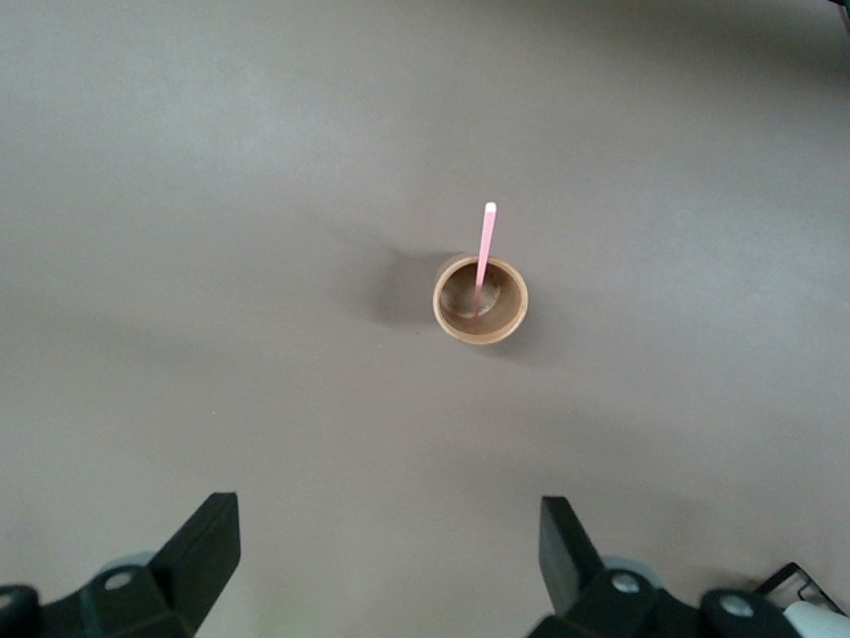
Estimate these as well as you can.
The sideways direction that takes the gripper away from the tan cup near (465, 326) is left.
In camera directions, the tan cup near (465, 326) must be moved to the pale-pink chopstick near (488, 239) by 1 cm to the right, 7 cm up and 11 cm back.
